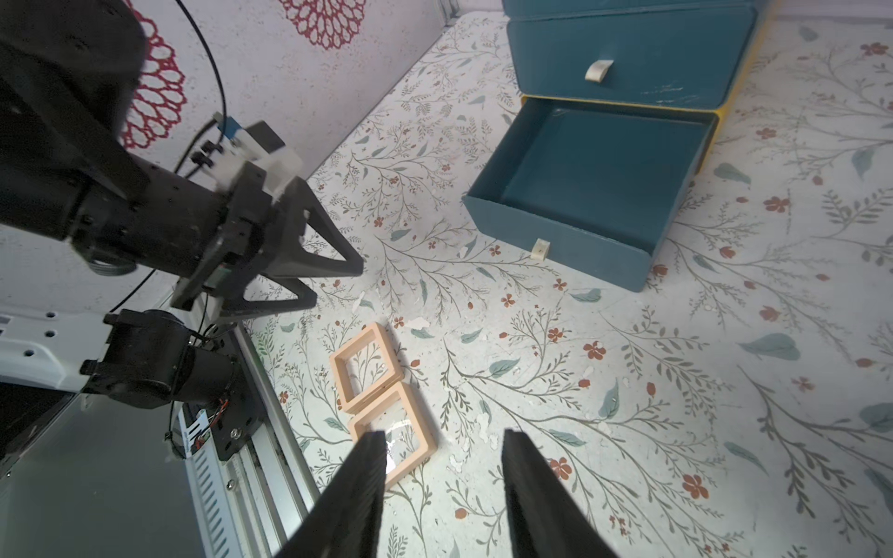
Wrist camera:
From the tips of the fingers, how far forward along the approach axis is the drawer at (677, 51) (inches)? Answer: 8.7 in.
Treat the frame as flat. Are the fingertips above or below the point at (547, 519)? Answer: Above.
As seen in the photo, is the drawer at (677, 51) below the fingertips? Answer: No.
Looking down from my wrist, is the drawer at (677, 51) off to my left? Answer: No.
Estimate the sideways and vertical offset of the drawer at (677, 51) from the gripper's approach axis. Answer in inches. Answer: Right by 6.9 in, then up by 4.8 in.
